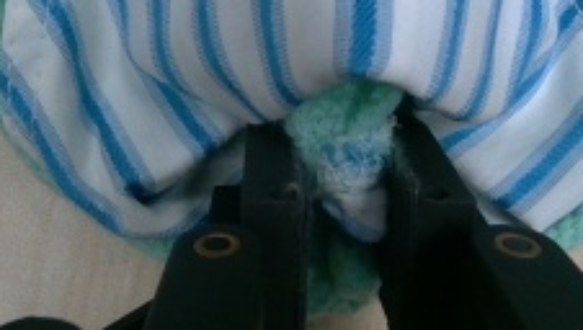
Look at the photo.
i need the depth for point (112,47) 8.6 cm
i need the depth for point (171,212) 9.3 cm
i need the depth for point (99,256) 11.5 cm
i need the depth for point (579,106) 8.7 cm
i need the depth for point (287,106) 8.4 cm
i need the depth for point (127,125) 8.8 cm
